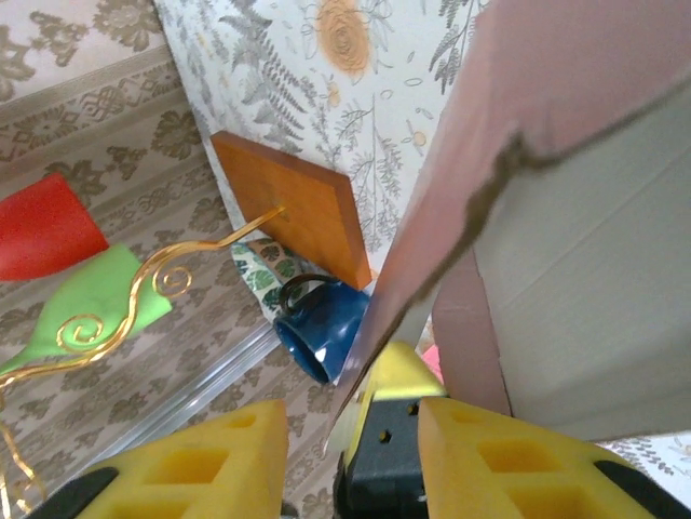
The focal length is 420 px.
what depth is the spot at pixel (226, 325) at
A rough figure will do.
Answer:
32 inches
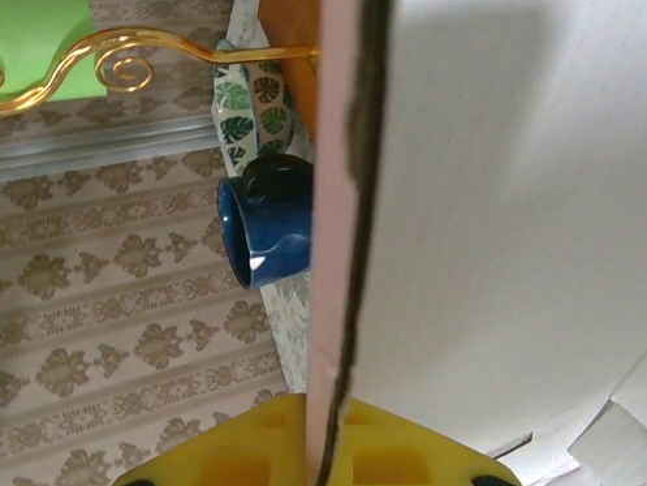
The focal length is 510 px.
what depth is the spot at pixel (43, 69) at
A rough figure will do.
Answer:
12 inches
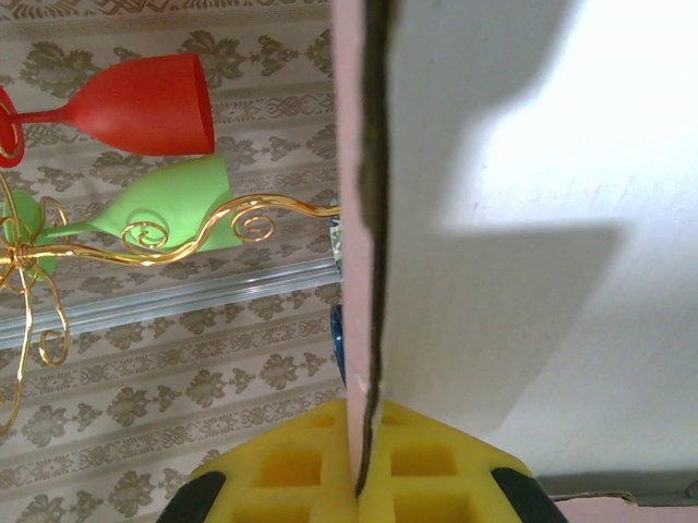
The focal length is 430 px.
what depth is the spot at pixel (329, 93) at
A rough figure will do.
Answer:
20 inches
